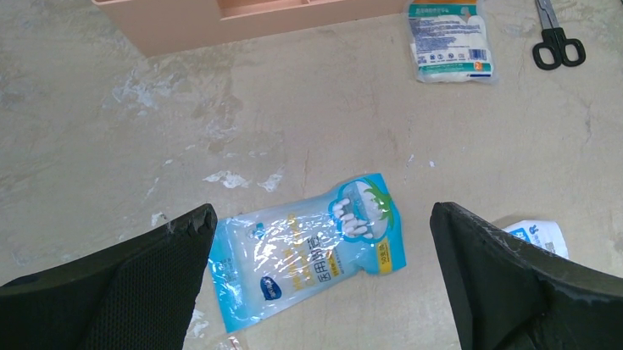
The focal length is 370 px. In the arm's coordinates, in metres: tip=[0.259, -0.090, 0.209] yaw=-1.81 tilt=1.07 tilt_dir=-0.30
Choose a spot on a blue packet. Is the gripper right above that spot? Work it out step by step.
Blue packet: at (292, 247)
Where the gripper would land: (314, 225)
Gap right in the image ≈ -0.018 m
Gap up in the image ≈ -0.019 m
Image right, in the arm's axes = (cos(yaw), sin(yaw)) = (cos(-1.81), sin(-1.81)) = (-0.237, -0.972)
Image up, in the arm's axes = (-sin(yaw), cos(yaw)) = (0.972, -0.237)
Move = gap right × image right + gap up × image up = -0.018 × (-0.237, -0.972) + (-0.019) × (0.972, -0.237) = (-0.014, 0.022) m
New position = tip + move = (0.259, -0.090) + (-0.014, 0.022) = (0.245, -0.068) m
Length of the move = √((-0.014)² + 0.022²) = 0.026 m
Lined up (within 0.02 m)? 0.026 ≥ 0.02, so no
